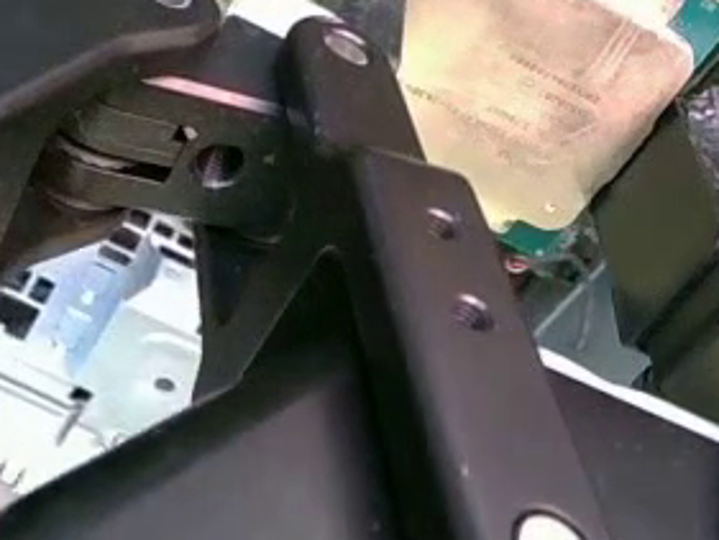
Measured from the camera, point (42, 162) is 10.0 centimetres away.
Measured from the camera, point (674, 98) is 14.4 centimetres away.
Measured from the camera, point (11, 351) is 32.2 centimetres away.
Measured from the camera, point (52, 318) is 33.7 centimetres away.
